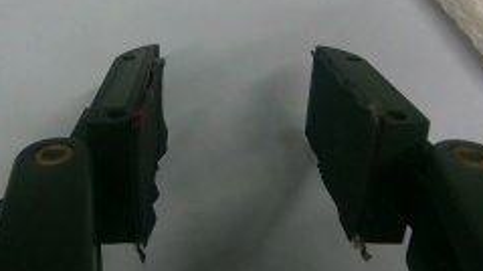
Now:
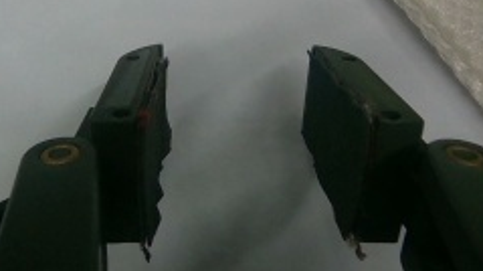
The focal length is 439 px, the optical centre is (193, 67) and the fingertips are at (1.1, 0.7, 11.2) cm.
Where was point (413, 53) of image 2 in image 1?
[463, 62]
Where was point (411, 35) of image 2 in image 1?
[460, 44]
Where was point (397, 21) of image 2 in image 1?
[446, 29]
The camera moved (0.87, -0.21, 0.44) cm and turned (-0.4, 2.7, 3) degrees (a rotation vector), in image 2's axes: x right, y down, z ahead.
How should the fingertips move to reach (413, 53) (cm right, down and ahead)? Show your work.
Match in image 1: (463, 62)
Lens distortion: small
With the camera's turn undone = (463, 62) rotated by (0.4, -2.7, -3) degrees = (435, 46)
Shift in x = 435 − 413 = 22 px
Pixels from centre = 435 − 193 = 242 px
Depth = (focal length × move right − pixels from centre × move ahead) / shift = (439 × 0.87 − 242 × 0.44) / 22 = (381.93 − 106.48) / 22 = 275.45 / 22 = 12.5 cm
Right of the camera = (x − centre x) × depth / focal length = (413 − 193) × 12.5 / 439 = 6.3 cm
Down from the camera = (y − centre y) × depth / focal length = (53 − 67) × 12.5 / 439 = -0.4 cm
From the fingertips = (right, down, depth) − fingertips = (6.3, -0.4, 12.5) − (1.1, 0.7, 11.2) = (5.2, -1.1, 1.3) cm
Is that point where the fingertips would close? no
